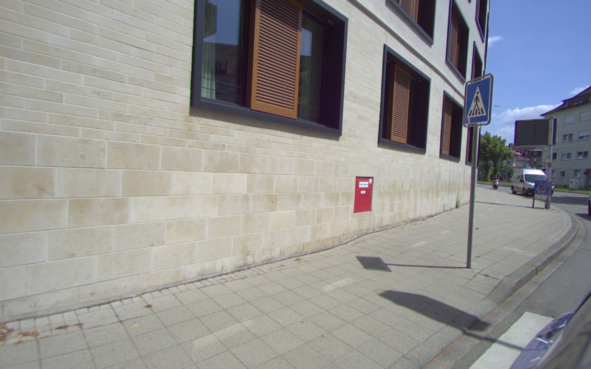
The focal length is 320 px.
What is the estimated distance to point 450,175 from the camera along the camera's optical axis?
451 inches

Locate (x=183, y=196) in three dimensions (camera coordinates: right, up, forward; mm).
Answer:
(-1308, -132, 3696)

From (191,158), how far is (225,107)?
3.45 ft

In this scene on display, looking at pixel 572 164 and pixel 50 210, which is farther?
pixel 572 164

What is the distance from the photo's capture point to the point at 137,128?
10.7 feet

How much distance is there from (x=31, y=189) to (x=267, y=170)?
2.71m

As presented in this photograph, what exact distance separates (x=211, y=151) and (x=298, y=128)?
1623mm

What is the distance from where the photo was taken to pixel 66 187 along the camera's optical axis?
2822 millimetres

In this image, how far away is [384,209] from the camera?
24.4ft

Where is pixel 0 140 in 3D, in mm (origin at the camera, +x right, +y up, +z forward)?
(-2326, 333, 2459)

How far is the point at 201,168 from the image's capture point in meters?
3.86

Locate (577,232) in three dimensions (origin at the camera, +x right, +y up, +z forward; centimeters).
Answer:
(732, -119, 851)

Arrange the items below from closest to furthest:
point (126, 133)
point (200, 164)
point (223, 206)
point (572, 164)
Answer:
point (126, 133) → point (200, 164) → point (223, 206) → point (572, 164)

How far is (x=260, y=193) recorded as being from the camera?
4576 mm

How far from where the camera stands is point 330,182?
18.9ft

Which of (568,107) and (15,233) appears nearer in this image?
(15,233)

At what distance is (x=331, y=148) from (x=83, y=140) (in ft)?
12.6

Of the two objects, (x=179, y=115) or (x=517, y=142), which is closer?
(x=179, y=115)

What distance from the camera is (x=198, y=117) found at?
3745mm

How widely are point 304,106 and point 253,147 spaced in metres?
2.05

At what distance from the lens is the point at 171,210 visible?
3.60 m

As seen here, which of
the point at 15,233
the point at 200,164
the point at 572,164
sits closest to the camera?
the point at 15,233

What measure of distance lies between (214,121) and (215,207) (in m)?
1.03
